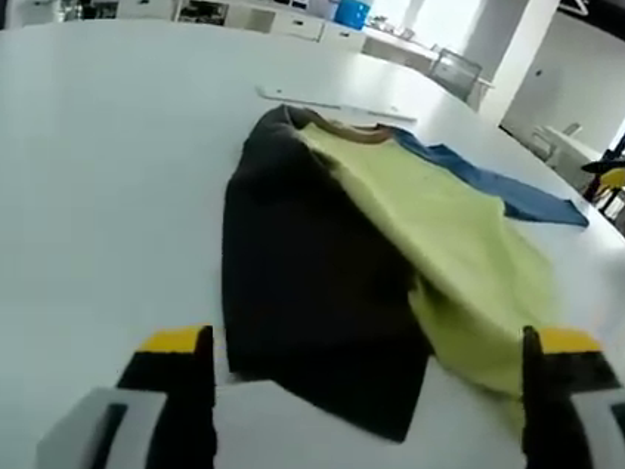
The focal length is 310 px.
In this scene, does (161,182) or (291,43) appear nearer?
(161,182)

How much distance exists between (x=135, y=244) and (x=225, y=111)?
0.752 feet

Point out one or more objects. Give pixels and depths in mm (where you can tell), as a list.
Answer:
- white table (45, 193)
- thin white strip (324, 104): 452 mm
- blue template (509, 190): 412 mm

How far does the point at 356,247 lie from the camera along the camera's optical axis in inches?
8.46

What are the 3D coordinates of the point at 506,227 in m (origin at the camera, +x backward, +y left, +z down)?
(-0.315, -0.226, -0.004)

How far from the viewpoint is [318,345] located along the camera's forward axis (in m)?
0.165

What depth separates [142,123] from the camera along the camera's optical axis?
0.942 feet

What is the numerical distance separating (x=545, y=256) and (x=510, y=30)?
4.324m

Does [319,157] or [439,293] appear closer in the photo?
[439,293]

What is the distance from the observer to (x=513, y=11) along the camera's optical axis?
2.663 m

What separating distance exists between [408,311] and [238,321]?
4.19 inches

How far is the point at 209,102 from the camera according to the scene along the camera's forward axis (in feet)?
1.185

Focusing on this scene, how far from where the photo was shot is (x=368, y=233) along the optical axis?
0.223 m

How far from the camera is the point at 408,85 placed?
784mm

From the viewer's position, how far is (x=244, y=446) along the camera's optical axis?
0.388ft

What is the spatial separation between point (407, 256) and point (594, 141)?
4949mm

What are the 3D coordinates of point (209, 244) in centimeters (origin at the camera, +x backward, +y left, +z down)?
(-20.4, 7.1, 0.8)

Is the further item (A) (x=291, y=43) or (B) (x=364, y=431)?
(A) (x=291, y=43)
